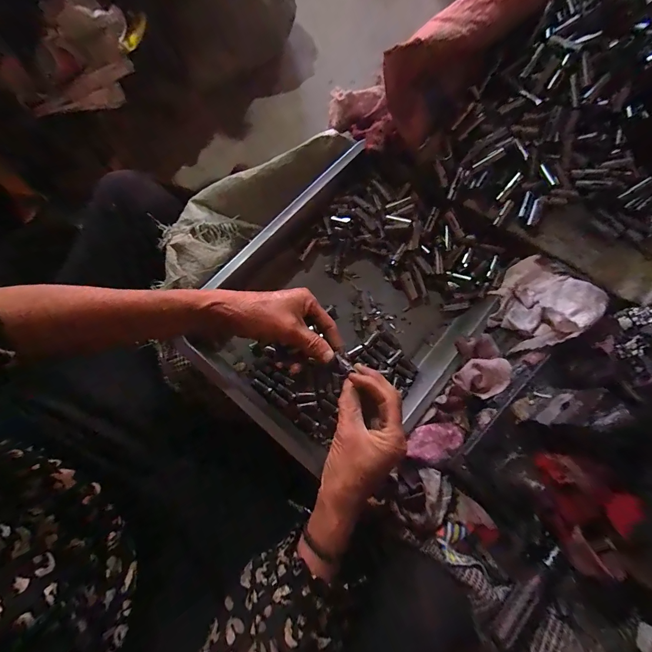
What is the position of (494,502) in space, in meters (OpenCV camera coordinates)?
(0.176, 0.183, 0.348)

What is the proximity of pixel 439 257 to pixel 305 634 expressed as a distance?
0.409m

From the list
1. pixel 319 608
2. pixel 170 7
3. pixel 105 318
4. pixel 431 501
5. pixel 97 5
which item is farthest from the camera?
pixel 170 7

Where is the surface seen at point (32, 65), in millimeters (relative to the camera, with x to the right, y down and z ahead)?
(-635, -562, 722)

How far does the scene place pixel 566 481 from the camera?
0.310 meters

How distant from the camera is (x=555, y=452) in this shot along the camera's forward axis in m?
0.323

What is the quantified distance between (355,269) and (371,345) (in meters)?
0.107

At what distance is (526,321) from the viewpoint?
0.396 metres

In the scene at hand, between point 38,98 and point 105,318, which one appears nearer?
point 105,318

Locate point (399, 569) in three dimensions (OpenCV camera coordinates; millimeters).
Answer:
(115, 379, 520)

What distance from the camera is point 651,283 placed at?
39.7cm

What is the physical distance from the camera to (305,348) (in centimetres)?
32.5

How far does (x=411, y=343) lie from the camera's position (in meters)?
0.443

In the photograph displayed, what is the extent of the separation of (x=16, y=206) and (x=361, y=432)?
2.719 ft

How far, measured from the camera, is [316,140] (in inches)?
17.37

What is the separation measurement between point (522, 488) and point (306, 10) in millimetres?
1717

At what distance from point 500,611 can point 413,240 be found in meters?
0.407

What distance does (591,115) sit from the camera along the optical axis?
1.284 feet

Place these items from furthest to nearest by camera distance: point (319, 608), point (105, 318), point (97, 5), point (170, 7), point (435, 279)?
point (170, 7), point (97, 5), point (435, 279), point (105, 318), point (319, 608)

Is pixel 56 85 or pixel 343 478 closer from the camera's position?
pixel 343 478

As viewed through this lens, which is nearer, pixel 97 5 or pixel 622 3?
pixel 622 3

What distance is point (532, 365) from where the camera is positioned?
0.368 metres

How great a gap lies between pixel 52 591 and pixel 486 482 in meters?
0.399
